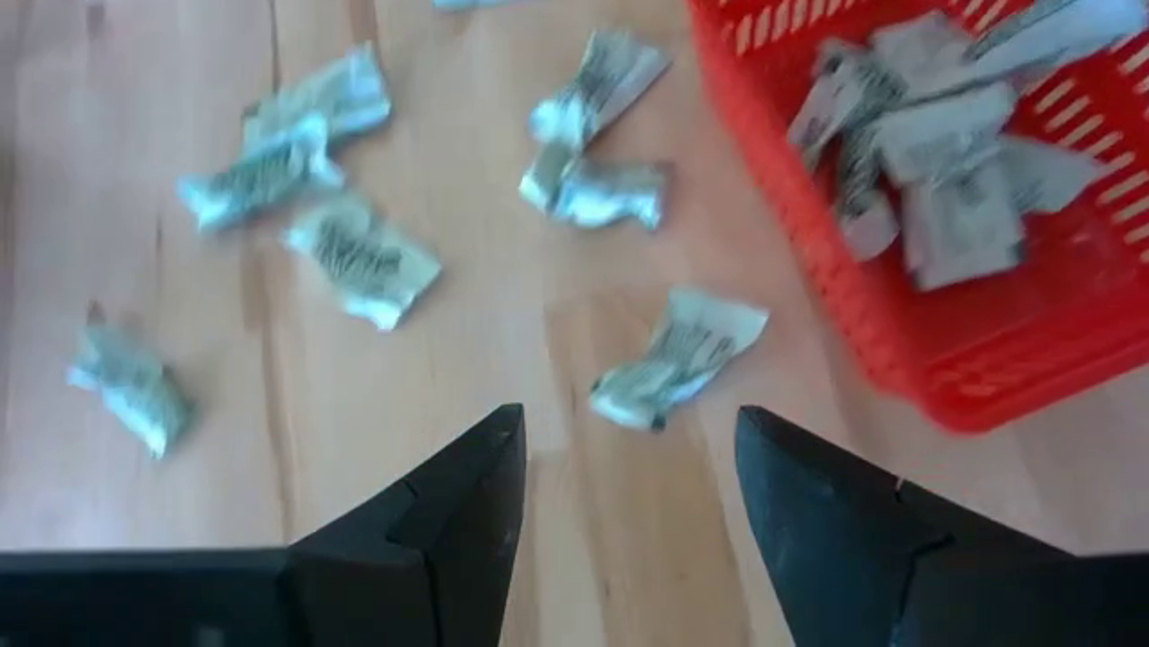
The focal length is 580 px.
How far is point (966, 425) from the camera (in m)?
0.12
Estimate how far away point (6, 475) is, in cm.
21.1
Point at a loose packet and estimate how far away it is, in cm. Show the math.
Position in the image: (679, 356)
Edges: (623, 425), (727, 299)
Size in the image = √((727 − 623)² + (425 − 299)²) = 163 px
Actual size ≈ 5.3 cm
Distance from the camera = focal length × actual size / size in the image = 580 × 5.3 / 163 = 18.9 cm
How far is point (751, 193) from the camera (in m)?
0.20
